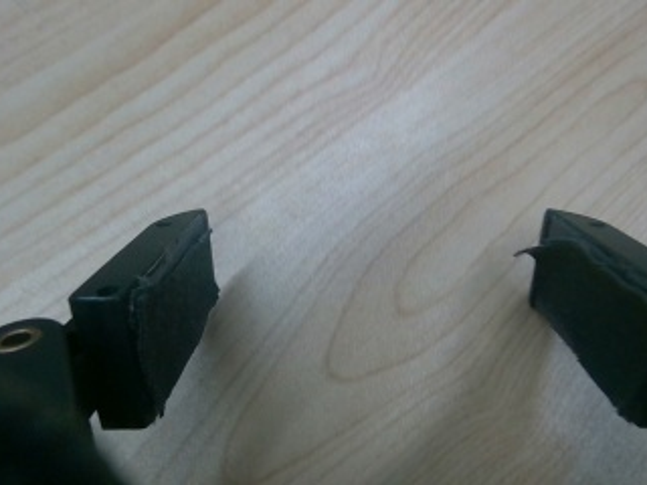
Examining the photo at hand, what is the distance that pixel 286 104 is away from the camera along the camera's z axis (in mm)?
134

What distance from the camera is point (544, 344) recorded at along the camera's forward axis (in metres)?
0.11

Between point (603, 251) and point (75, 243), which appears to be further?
point (75, 243)

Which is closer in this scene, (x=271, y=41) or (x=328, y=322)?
(x=328, y=322)

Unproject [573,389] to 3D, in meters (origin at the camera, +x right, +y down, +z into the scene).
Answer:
(0.062, 0.037, 0.106)

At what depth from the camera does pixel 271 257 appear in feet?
0.39

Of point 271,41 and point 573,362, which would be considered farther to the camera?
point 271,41

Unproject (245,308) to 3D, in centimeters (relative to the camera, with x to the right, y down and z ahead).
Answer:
(-2.0, 1.7, 11.4)

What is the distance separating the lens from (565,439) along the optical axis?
0.10m

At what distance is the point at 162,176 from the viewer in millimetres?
127

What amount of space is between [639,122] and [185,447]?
0.15 m

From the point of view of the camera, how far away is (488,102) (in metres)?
0.13

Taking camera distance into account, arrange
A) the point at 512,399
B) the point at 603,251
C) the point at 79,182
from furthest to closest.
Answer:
the point at 79,182, the point at 512,399, the point at 603,251

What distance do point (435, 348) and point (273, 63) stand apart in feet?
0.32

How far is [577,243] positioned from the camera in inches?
3.27

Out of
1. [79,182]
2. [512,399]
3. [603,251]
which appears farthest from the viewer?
[79,182]

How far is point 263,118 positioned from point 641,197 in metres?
0.11

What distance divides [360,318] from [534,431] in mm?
50

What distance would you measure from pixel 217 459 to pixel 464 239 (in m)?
0.08

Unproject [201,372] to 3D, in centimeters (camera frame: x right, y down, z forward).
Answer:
(-3.0, 3.3, 11.1)

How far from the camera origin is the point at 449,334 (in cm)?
11.1

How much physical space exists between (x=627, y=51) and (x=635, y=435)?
0.382ft

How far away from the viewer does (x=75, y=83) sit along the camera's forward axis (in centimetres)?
13.9
